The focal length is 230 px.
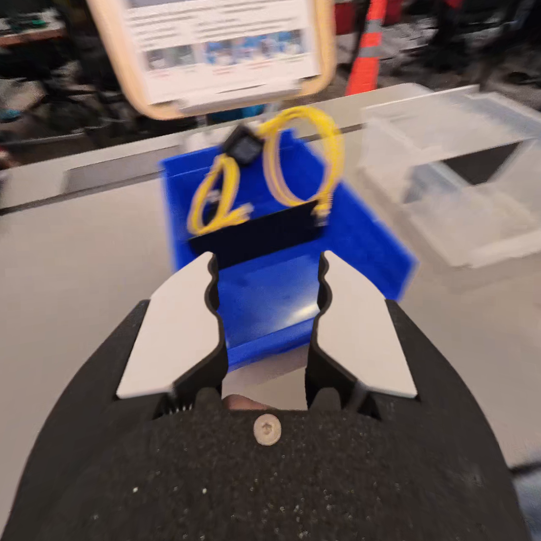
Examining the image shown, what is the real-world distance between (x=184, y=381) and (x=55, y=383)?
12.53 inches

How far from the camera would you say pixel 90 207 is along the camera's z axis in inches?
17.28

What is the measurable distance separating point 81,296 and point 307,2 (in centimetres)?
56.1

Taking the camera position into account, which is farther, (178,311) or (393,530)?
(178,311)

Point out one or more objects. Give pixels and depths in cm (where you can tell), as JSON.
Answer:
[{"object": "grey table", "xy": [71, 292], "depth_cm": 33.2}, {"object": "black switch", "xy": [244, 146], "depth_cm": 32.0}, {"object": "clear bin", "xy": [459, 186]}, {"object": "stand", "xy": [216, 47], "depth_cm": 35.2}, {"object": "blue bin", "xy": [367, 233], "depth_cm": 25.7}]

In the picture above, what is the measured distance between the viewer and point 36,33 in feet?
4.509

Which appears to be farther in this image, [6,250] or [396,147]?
[6,250]

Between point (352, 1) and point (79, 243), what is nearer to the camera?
point (79, 243)

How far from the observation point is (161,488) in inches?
1.62

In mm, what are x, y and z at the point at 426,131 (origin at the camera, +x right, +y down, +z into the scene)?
(303, -271, 447)

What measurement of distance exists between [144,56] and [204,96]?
96mm

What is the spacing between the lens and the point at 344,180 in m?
0.442

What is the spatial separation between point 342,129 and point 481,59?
3.487 meters

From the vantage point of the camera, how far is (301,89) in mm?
399

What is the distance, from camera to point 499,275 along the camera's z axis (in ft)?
1.014

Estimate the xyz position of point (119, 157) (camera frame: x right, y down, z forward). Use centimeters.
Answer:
(-35.1, -26.3, 53.2)

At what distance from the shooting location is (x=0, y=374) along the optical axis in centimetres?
27.4

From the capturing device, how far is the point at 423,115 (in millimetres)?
419
